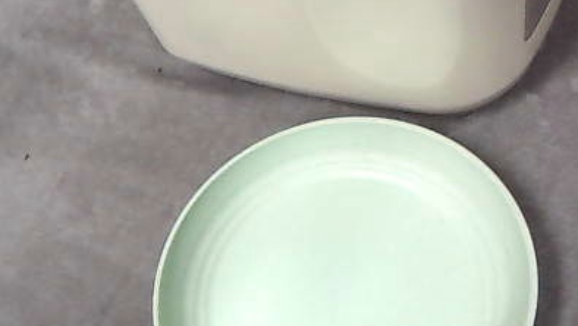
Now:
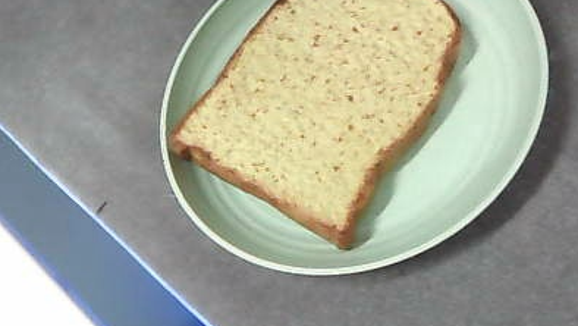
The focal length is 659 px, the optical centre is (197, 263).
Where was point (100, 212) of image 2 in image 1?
out of view
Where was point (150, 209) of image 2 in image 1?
out of view
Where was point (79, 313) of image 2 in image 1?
out of view
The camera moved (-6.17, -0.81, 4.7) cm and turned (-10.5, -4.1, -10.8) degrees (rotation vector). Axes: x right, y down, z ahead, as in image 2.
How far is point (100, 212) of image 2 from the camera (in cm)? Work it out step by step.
In image 1: out of view, so can't triangulate
Depth by eye ≈ 40.9 cm
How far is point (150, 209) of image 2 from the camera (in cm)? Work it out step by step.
In image 1: out of view, so can't triangulate
Depth by eye ≈ 39.8 cm
